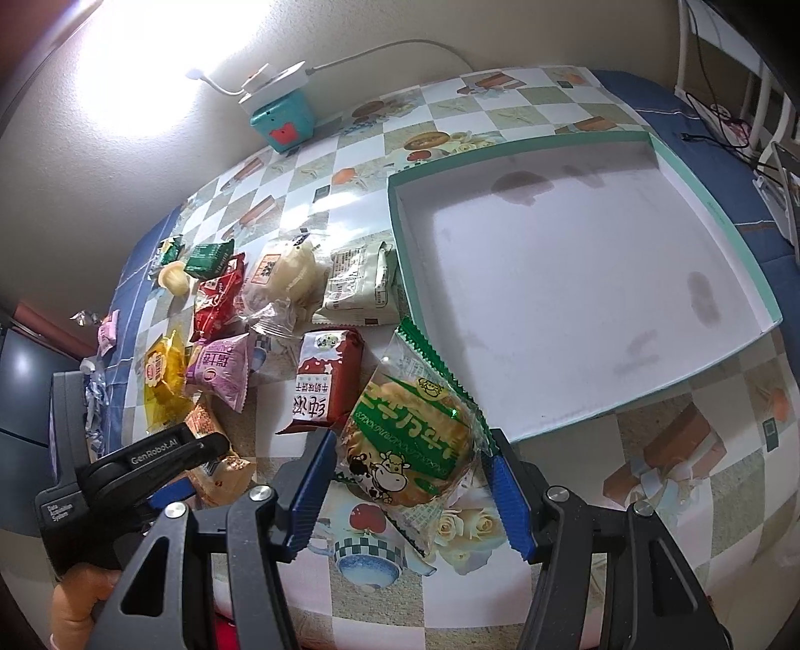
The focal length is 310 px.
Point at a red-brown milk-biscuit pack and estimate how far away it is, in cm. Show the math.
Pixel: (325, 379)
Edges: (296, 373), (359, 381)
Size in pixels = sqrt((359 - 296)**2 + (381 - 373)**2) = 64 px
Actual size ~ 4.4 cm
Depth = focal length * actual size / size in pixels = 310 * 4.4 / 64 = 21.3 cm
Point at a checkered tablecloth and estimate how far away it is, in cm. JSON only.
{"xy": [500, 115], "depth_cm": 27.7}
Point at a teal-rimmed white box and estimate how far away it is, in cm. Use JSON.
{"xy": [574, 279], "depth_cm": 18.9}
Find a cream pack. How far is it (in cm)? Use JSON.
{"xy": [360, 290], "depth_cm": 21.6}
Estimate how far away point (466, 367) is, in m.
0.193
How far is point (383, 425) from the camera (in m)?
0.109
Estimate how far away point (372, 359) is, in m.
0.218
